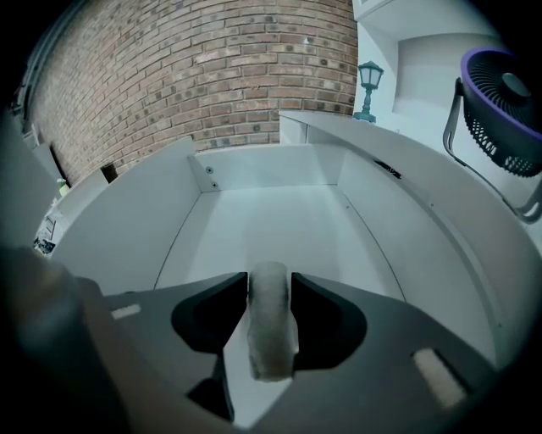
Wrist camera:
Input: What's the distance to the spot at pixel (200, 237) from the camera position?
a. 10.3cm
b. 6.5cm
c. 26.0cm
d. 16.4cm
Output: d.
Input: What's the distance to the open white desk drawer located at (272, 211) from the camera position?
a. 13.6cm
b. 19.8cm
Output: b.
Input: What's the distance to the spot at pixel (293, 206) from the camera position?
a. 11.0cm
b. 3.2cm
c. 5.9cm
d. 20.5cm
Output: d.
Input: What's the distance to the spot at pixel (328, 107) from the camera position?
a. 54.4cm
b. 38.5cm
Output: a.
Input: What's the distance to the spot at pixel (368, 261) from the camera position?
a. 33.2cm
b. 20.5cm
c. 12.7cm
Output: c.
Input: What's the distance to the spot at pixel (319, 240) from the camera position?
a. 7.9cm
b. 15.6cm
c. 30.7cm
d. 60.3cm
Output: b.
